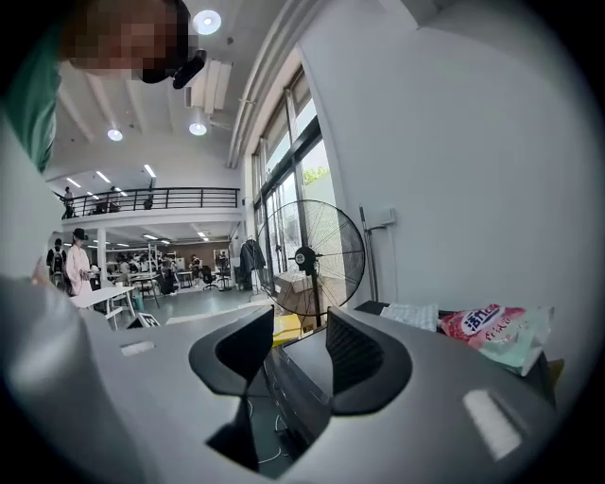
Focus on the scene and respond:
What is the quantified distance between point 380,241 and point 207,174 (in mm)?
5533

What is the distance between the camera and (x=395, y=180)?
0.656 metres

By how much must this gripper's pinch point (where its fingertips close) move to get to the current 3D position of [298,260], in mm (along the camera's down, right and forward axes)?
(114, -4, 843)

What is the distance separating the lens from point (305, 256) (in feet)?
3.091

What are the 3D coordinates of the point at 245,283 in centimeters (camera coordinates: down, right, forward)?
(142.0, -162.5, 399.8)

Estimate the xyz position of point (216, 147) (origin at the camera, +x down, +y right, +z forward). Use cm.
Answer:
(-323.7, -309.0, 435.1)

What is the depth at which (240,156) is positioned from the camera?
4370 mm

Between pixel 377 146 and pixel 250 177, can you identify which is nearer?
pixel 377 146

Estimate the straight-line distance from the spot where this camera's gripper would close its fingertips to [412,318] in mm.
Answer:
408

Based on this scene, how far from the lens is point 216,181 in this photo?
174.91 inches

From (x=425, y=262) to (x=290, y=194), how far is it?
6.835 ft

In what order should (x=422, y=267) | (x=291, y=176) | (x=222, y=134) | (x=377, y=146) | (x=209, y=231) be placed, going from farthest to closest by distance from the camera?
1. (x=209, y=231)
2. (x=222, y=134)
3. (x=291, y=176)
4. (x=377, y=146)
5. (x=422, y=267)

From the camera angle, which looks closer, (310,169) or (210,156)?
(310,169)

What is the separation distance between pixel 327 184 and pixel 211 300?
12.889 feet

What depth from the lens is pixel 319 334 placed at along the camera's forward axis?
1.255ft

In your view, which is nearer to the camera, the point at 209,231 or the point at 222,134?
the point at 222,134

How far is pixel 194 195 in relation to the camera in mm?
4085

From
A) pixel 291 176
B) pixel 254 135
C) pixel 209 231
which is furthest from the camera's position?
pixel 209 231

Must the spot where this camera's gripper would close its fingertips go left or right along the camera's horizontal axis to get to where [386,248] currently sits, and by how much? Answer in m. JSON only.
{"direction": "right", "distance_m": 0.497}

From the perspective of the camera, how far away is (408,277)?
62.4cm

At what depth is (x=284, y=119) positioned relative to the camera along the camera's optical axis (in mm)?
2433

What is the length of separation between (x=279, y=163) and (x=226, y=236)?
4.741 meters

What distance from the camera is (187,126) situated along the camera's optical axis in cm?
326.0

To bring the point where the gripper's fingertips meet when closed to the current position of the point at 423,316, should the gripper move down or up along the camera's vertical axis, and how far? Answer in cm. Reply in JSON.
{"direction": "down", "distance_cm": 16.3}

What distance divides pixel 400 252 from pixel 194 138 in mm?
6605

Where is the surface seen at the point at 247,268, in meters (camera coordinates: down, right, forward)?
(0.768, -1.210, 3.133)

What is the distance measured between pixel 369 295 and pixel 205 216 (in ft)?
16.574
